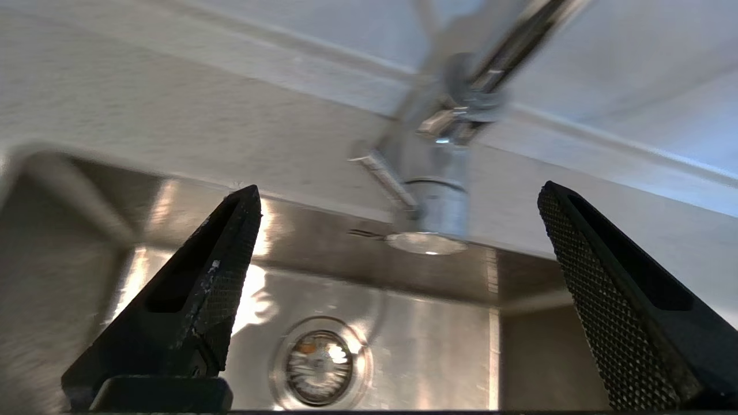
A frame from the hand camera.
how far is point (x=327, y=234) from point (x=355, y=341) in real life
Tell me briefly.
Looks like 196 mm.
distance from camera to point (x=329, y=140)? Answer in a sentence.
That's 300 mm.
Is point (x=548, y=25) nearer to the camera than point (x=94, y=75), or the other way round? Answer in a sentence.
It's point (x=548, y=25).
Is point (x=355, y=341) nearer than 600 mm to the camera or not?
yes
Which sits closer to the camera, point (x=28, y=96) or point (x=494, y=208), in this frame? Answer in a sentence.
Point (x=28, y=96) sits closer.
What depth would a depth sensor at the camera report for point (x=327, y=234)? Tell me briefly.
336 mm.
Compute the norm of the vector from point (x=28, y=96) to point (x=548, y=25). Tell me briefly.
303 mm
